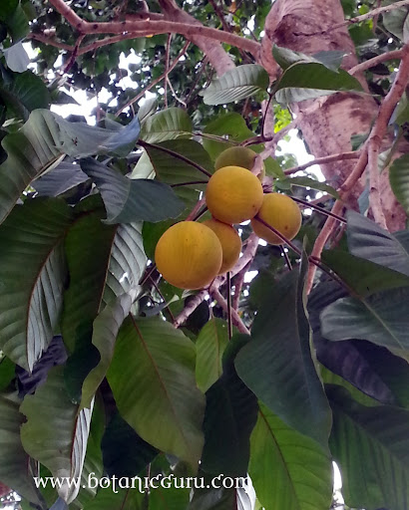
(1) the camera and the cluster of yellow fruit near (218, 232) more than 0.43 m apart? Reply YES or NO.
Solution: YES
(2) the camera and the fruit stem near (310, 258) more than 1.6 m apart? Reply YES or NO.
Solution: NO
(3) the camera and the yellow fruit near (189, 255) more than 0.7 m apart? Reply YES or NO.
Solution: YES
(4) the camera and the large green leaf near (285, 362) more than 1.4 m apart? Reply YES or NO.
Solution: NO
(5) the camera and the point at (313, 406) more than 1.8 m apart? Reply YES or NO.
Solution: NO
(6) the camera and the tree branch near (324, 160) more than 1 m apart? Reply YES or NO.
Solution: YES
